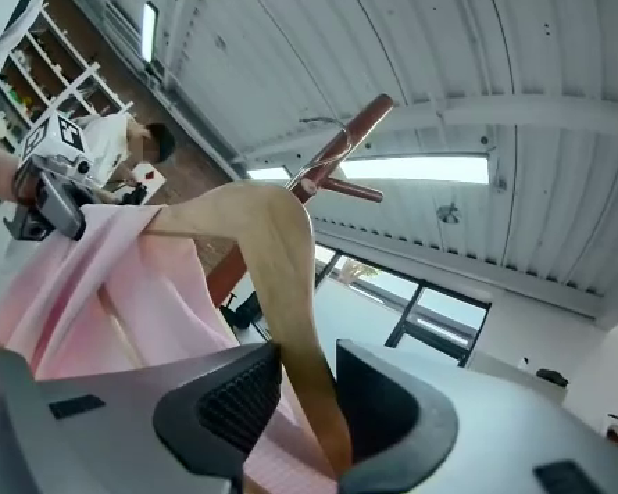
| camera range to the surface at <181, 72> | 2.41 metres. |
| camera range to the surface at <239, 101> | 2.44 metres. |
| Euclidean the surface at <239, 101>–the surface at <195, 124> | 1.48 metres. |
